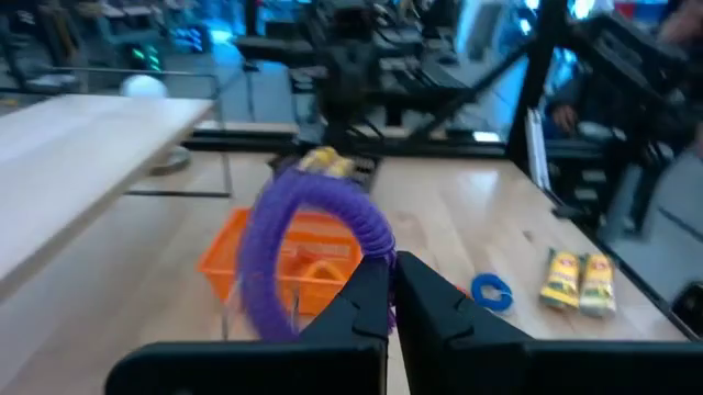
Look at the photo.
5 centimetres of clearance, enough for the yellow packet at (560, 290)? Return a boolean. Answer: True
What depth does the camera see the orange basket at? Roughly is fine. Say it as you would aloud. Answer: Forty-three centimetres
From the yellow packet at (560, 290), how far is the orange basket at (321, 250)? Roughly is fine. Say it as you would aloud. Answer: Twenty-seven centimetres
